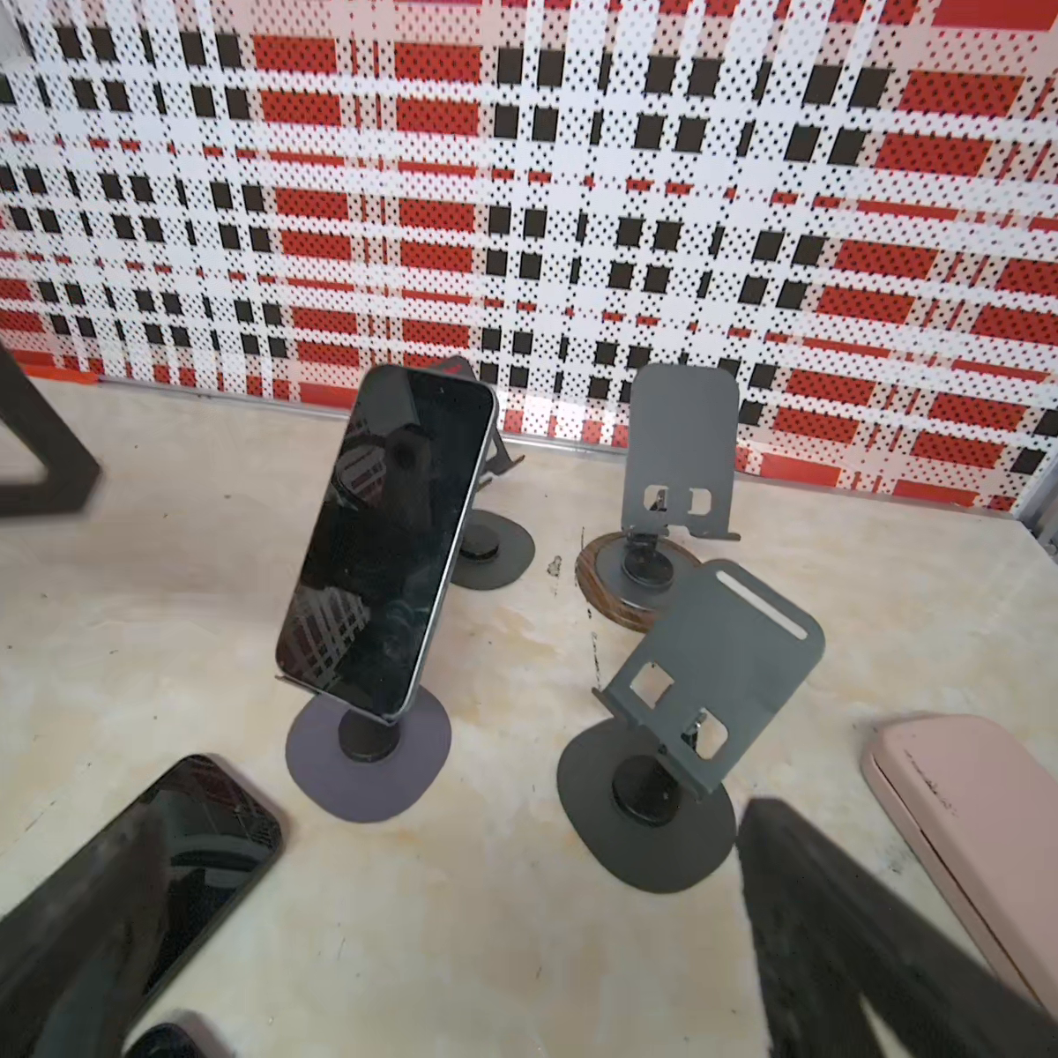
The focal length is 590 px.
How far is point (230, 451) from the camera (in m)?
0.526
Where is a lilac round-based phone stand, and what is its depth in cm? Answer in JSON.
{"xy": [363, 791], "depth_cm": 29.6}
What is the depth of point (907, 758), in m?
0.286
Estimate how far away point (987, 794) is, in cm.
27.2
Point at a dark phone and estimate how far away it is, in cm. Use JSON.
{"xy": [222, 831], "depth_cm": 27.0}
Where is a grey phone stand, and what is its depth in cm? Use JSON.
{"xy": [681, 465], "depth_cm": 36.6}
